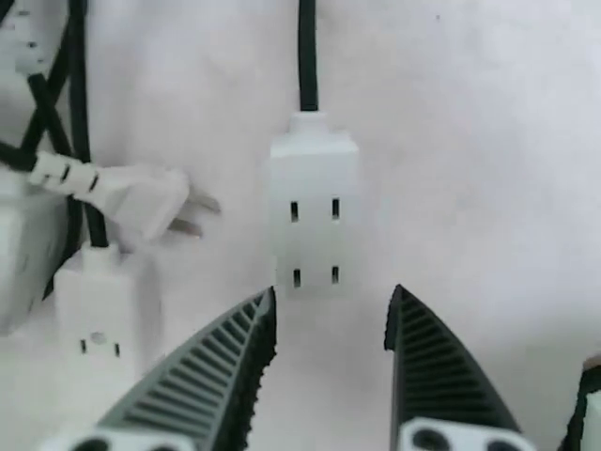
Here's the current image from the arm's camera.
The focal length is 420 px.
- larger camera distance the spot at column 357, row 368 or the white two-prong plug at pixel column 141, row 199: the spot at column 357, row 368
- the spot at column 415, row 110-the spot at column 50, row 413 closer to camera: the spot at column 415, row 110
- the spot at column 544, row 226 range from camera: 0.151 metres
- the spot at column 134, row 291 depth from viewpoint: 0.145 metres
